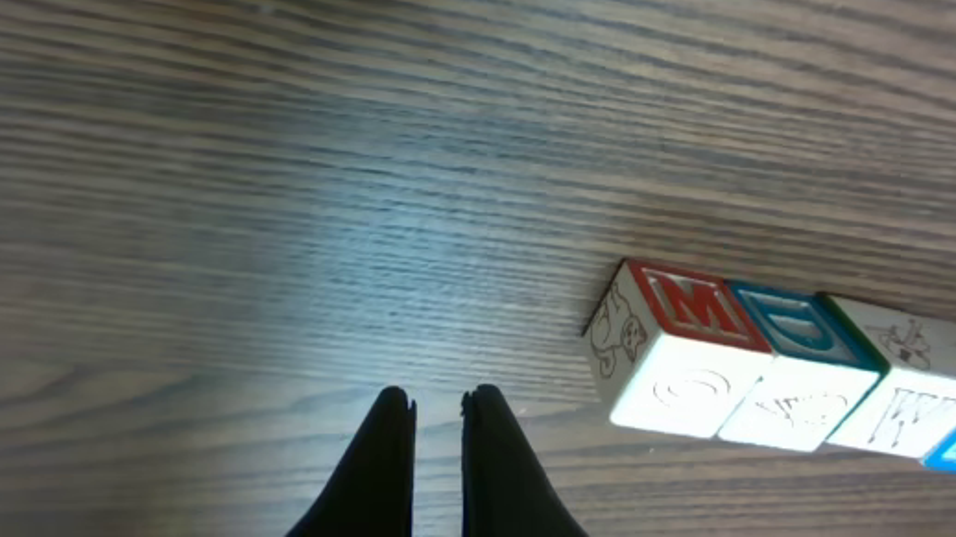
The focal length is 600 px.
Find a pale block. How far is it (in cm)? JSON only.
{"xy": [931, 390], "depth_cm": 14.8}
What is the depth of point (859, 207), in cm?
15.2
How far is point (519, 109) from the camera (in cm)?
13.5
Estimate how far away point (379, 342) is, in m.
0.170
